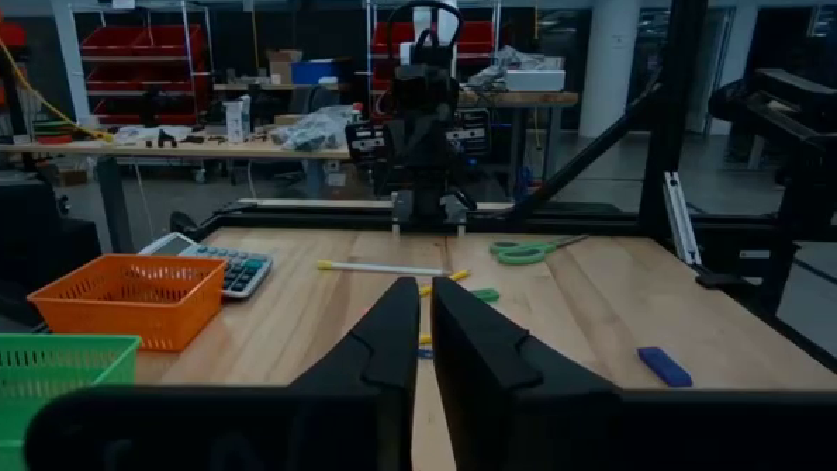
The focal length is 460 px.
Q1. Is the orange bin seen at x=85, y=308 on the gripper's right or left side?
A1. left

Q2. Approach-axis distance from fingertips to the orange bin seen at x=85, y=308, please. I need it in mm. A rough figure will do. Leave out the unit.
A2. 267

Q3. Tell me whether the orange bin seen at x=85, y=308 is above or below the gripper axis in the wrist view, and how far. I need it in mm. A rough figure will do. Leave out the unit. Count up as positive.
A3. -161

